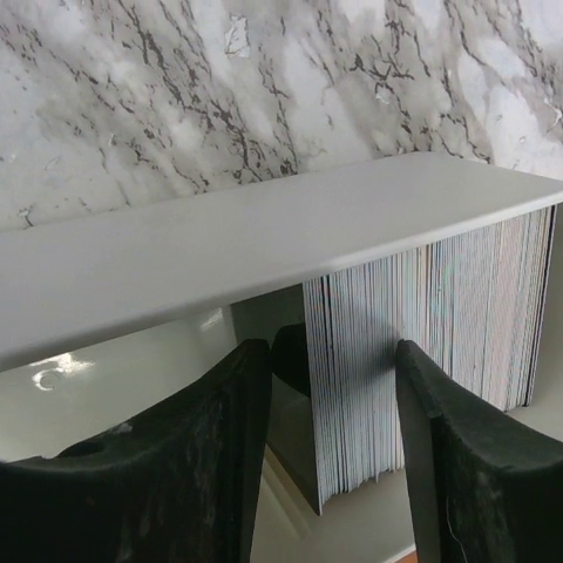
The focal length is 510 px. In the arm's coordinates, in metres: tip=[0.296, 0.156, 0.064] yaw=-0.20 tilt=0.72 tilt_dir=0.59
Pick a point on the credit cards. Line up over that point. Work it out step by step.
Credit cards: pixel (466, 310)
Spot straight below the gripper: (332, 348)
Offset right in the picture ~ 0.042 m
Offset up in the picture ~ 0.006 m
Picture right, in the arm's axes = (cos(yaw), sin(yaw)) = (cos(-0.20), sin(-0.20)) = (0.980, -0.199)
Picture up, in the arm's axes = (-sin(yaw), cos(yaw)) = (0.199, 0.980)
Move = offset right * picture right + offset up * picture up = 0.042 * (0.980, -0.199) + 0.006 * (0.199, 0.980) = (0.042, -0.002) m
New position = tip + move = (0.296, 0.156) + (0.042, -0.002) = (0.338, 0.154) m
Distance to move = sqrt(0.042**2 + (-0.002)**2) = 0.042 m
Lined up before moving (within 0.02 m)? 0.042 >= 0.02, so no
